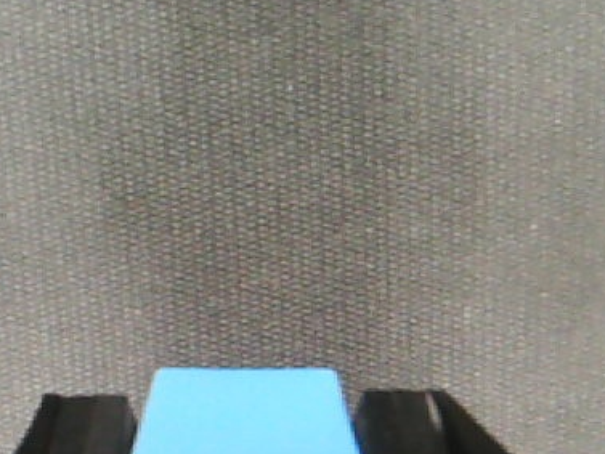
Between the point at <320, 384> and the point at <345, 202>, which is further from where the shot was taken?

point at <345, 202>

The point at <21, 199> — depth (centimetres)? Leave out the unit.

17.9

Could you work out the distance between the point at <133, 316> and the point at <308, 212> (centimetres)? Leave out the unit.

4.8

How far is it from the point at <207, 15> over to the point at <345, 202> (centimetres)? Leave out the unit.

5.3

How far does the point at <214, 135> sit from the point at <320, 384> (centimetres)? Leave out the unit.

8.6

distance from camera to the point at <214, 135> (centimetres)? Leave out the unit.

18.1

